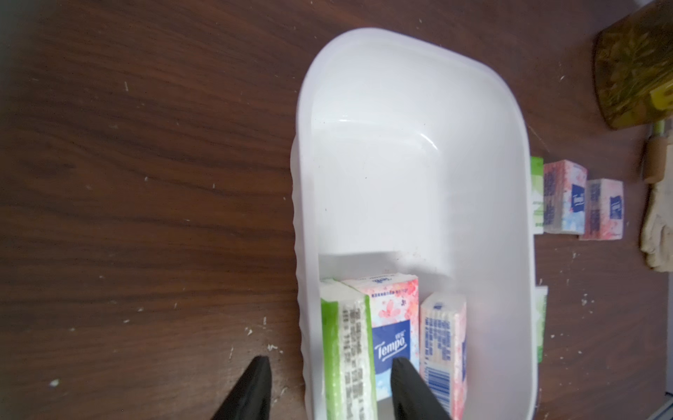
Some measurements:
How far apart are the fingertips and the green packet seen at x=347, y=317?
roughly 2.4 cm

